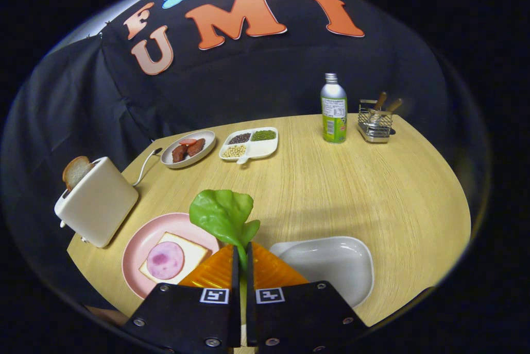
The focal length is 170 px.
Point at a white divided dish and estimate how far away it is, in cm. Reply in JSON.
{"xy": [260, 149], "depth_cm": 42.2}
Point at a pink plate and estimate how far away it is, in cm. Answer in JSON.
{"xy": [171, 223], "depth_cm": 29.4}
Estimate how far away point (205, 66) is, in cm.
57.3
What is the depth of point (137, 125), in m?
0.949
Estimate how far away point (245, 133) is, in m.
0.511
